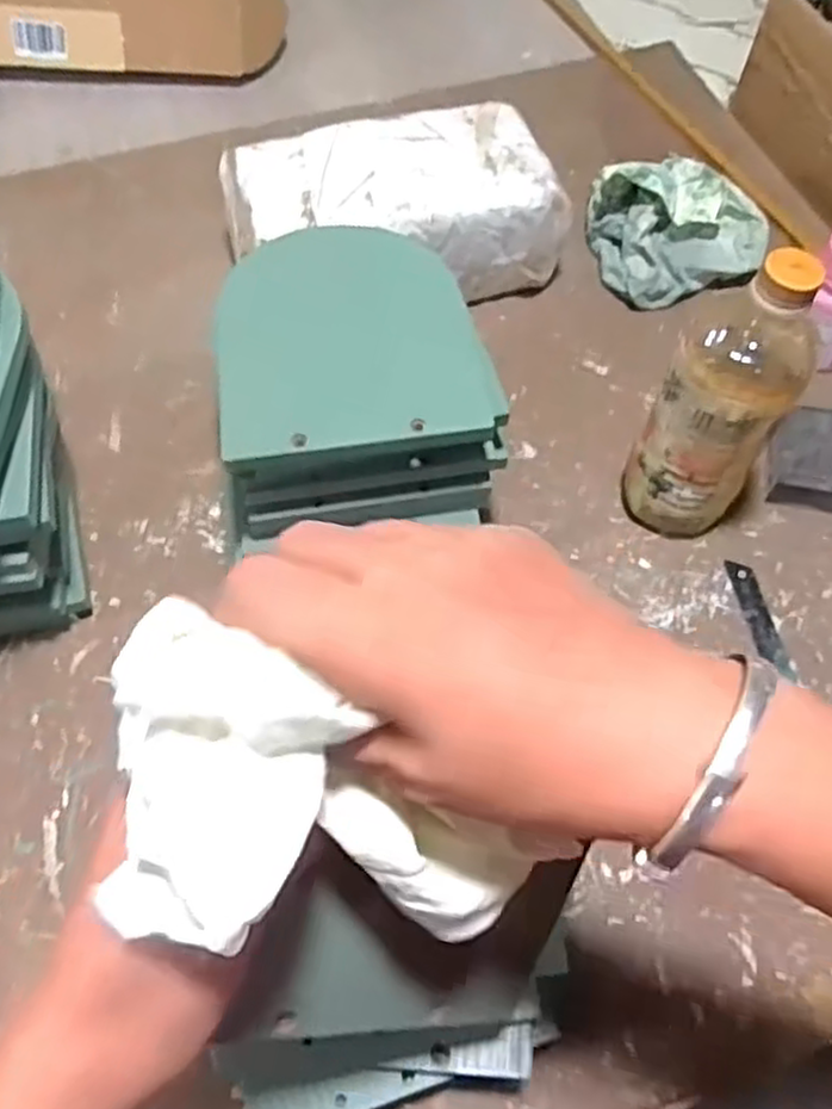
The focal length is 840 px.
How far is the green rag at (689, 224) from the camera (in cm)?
66.7
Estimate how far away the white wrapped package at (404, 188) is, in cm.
64.3
